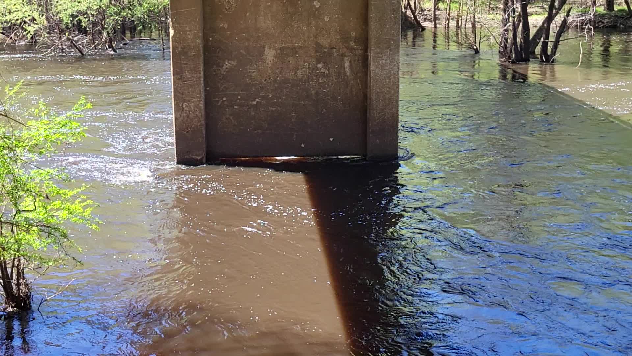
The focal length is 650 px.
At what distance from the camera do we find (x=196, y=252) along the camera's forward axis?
21.4 feet

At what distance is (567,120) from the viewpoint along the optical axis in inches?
492

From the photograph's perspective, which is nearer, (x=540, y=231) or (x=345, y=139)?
(x=540, y=231)

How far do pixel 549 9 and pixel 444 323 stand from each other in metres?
17.1

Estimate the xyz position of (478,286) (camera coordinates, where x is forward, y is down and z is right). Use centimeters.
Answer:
(580, 96, 144)

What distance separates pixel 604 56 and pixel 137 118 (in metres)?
17.7

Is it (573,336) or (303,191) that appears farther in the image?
(303,191)

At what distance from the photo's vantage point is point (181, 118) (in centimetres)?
930

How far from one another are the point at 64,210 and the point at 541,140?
831cm

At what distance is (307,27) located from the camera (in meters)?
9.48

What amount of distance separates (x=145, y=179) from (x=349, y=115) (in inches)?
123

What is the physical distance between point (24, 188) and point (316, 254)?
9.22 ft

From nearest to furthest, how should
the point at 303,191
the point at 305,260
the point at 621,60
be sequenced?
the point at 305,260 < the point at 303,191 < the point at 621,60

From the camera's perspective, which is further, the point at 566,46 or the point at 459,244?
the point at 566,46

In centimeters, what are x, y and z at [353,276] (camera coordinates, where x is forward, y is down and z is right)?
(599, 90, 35)

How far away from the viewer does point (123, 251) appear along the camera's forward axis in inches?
256

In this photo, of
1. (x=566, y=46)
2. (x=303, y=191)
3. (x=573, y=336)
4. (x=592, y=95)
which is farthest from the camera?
(x=566, y=46)

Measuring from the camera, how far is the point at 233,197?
8.12m

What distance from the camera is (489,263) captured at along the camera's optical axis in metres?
6.28

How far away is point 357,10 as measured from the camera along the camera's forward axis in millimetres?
9422

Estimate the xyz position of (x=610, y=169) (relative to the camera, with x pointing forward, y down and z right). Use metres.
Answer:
(9.21, -0.12, 4.16)

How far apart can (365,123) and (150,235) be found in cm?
405

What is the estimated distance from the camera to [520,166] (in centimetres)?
946
